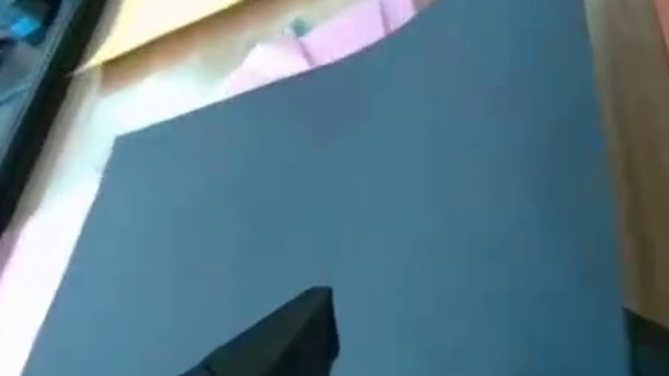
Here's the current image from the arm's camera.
Is it the surface at <155, 104> or the surface at <471, 201> that's farther from the camera? Answer in a sentence.
Answer: Comparing the surface at <471, 201> and the surface at <155, 104>, the more distant object is the surface at <155, 104>.
Taking 0.4 m as the threshold, is the grey sheet seen at <360, 283> beyond it from the camera?
Answer: No.
Please give distance of the surface at <585, 213> from the grey sheet seen at <360, 283>. Answer in a sentence.
Answer: Going straight from the surface at <585, 213> to the grey sheet seen at <360, 283> covers 0.08 m.
How far does the camera sit from the surface at <338, 67>? Answer in a sentence.
Answer: From the look of it, the surface at <338, 67> is 0.26 m from the camera.
0.2 m — is the surface at <541, 164> closer than that to the camera?
Answer: Yes.
Depth to the surface at <452, 357>, please. Answer in a sentence.
Answer: Seen from the camera, the surface at <452, 357> lies at a depth of 0.15 m.
Less than 0.2 m from the camera: is that where the surface at <415, 9> is?
Answer: No.
